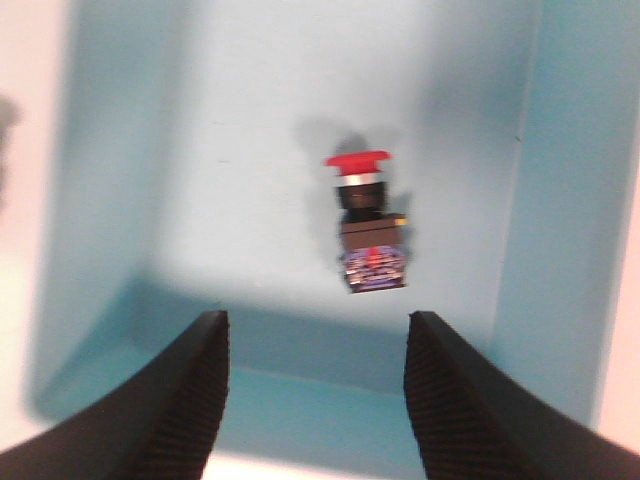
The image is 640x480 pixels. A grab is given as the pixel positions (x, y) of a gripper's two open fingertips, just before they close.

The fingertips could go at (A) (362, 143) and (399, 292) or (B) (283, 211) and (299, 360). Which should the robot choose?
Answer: A

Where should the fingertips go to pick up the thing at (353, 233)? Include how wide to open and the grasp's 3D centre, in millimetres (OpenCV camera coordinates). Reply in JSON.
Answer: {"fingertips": [[317, 229], [416, 213]], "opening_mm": 59, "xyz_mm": [30, -4, 288]}

